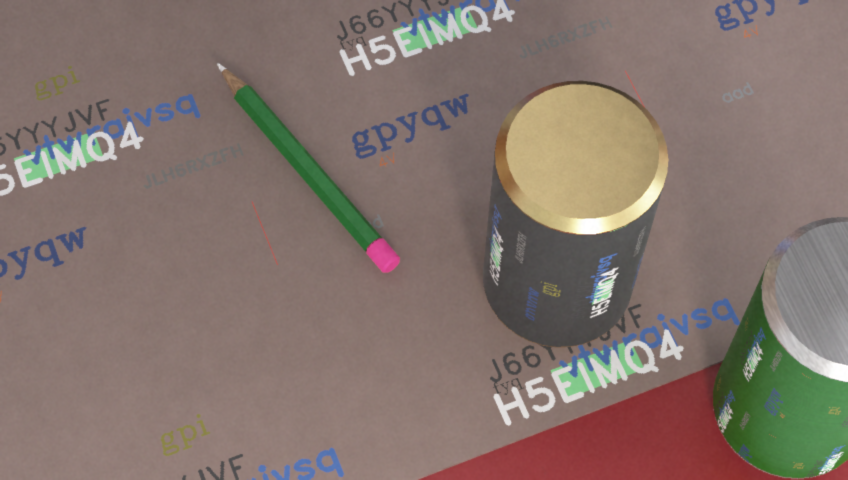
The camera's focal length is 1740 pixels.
pixel (603, 106) or the pencil seen at (312, 173) nearer to camera
Options: the pencil seen at (312, 173) | pixel (603, 106)
pixel (603, 106)
pixel (787, 350) or pixel (616, 423) nearer to camera
Options: pixel (616, 423) | pixel (787, 350)
pixel (787, 350)
the can seen at (571, 211) or pixel (422, 385) nearer to camera
Options: the can seen at (571, 211) | pixel (422, 385)
the can seen at (571, 211)
What distance is there between pixel (616, 423) and the pencil seen at (312, 173)?
Options: 8.6 centimetres | 17.5 centimetres
17.5 centimetres
